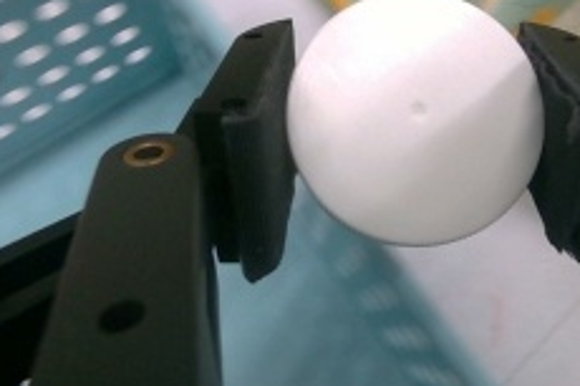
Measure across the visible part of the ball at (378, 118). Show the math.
Physical size ≈ 4.2 cm
Edge pixels: (288, 118), (543, 118)
Size in pixels = 543 - 288 = 255 px
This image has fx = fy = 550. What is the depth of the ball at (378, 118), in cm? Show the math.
Distance = focal length · physical size / size in pixels = 550 · 4.2 / 255 = 9.1 cm
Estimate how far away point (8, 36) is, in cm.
17.9
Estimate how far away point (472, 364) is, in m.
0.144
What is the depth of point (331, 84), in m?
0.085
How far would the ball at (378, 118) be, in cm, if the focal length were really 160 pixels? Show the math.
Distance = focal length · physical size / size in pixels = 160 · 4.2 / 255 = 2.6 cm
